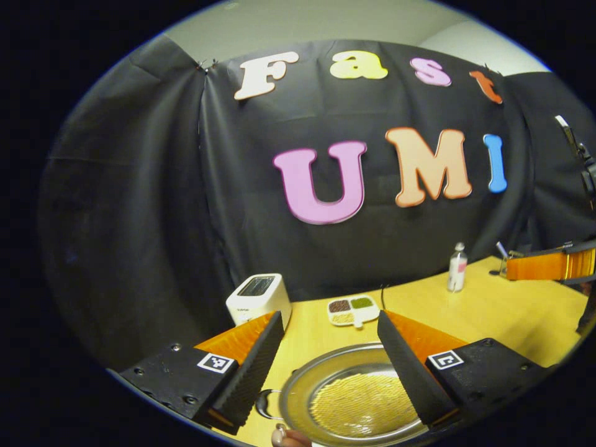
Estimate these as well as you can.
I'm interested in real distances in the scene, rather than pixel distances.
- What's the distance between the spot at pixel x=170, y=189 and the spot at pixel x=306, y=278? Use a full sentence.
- The vector from the spot at pixel x=170, y=189 to the spot at pixel x=306, y=278 has a length of 60.9 cm.
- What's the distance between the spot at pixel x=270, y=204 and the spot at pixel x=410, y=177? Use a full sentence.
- The vector from the spot at pixel x=270, y=204 to the spot at pixel x=410, y=177 has a length of 50.1 cm.
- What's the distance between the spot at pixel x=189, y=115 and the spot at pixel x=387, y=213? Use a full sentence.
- The vector from the spot at pixel x=189, y=115 to the spot at pixel x=387, y=213 has a length of 90.4 cm.
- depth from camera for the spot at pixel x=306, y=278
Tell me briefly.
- The spot at pixel x=306, y=278 sits 72.4 cm from the camera.
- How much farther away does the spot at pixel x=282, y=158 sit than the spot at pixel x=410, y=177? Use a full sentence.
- Relative to the camera, the spot at pixel x=282, y=158 is deeper than the spot at pixel x=410, y=177 by 9.4 cm.
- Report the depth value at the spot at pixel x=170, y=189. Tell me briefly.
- The spot at pixel x=170, y=189 sits 56.2 cm from the camera.
